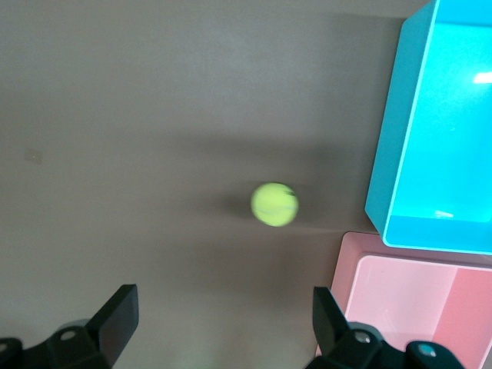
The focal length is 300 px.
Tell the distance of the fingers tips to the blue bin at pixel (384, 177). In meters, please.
about 0.348 m
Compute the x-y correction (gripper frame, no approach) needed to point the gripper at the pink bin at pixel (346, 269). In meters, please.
0.173 m right, 0.112 m down
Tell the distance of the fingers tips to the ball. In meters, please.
about 0.291 m
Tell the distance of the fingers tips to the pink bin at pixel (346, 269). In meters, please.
about 0.366 m
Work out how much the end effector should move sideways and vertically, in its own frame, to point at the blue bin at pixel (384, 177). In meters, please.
0.213 m right, 0.041 m up
